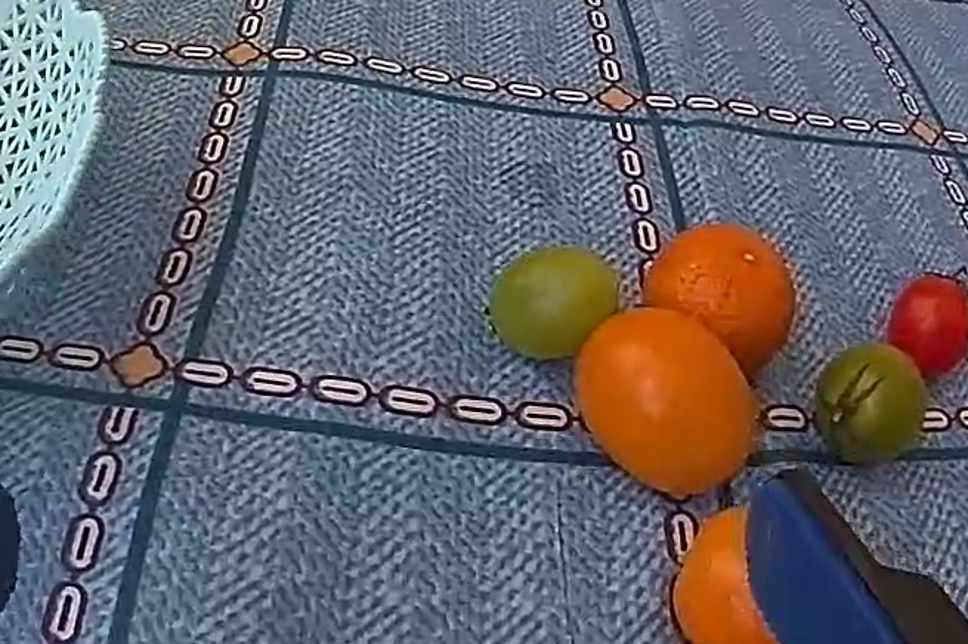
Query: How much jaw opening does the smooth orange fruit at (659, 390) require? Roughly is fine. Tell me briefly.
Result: The estimated width of the smooth orange fruit at (659, 390) is 3 centimeters.
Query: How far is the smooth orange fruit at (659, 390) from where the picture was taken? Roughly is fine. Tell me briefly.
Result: The z-distance from the camera to the smooth orange fruit at (659, 390) is 18 centimeters.
